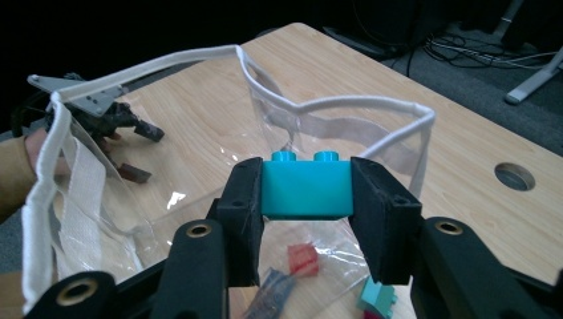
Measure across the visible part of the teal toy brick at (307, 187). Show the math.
True size: about 1.8 cm
Endpoints: (307, 161), (307, 218)
Size in pixels = 218 - 161 = 57 px
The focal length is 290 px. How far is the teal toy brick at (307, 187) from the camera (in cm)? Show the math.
Distance = focal length * true size / size in pixels = 290 * 1.8 / 57 = 9.2 cm
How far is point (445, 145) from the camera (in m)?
0.434
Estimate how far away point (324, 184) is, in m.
0.093
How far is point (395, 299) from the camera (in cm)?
29.2
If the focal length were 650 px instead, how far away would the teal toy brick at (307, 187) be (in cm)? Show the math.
Distance = focal length * true size / size in pixels = 650 * 1.8 / 57 = 20.5 cm
